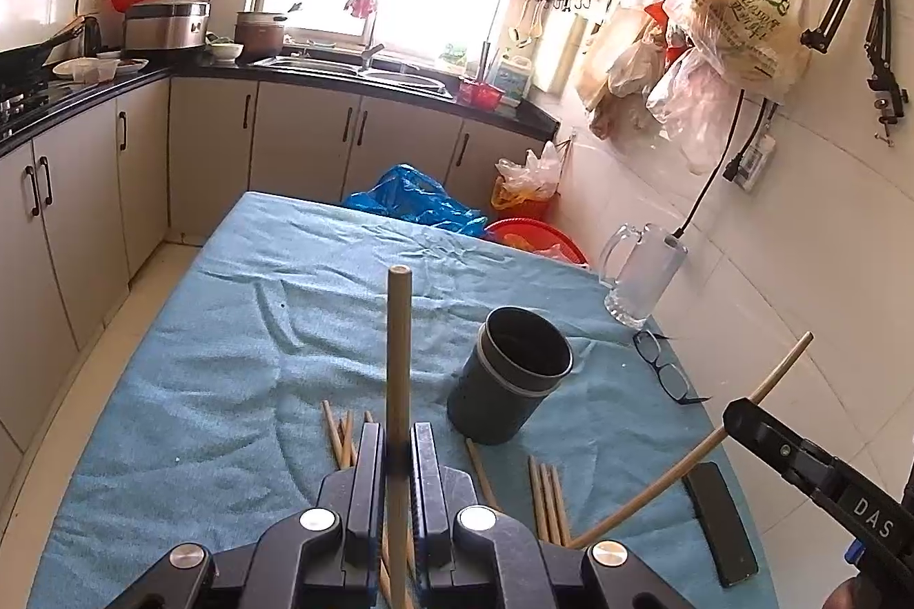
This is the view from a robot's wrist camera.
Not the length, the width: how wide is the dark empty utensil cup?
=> About 71mm.
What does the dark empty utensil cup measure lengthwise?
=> About 126mm.
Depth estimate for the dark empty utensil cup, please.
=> About 314mm.
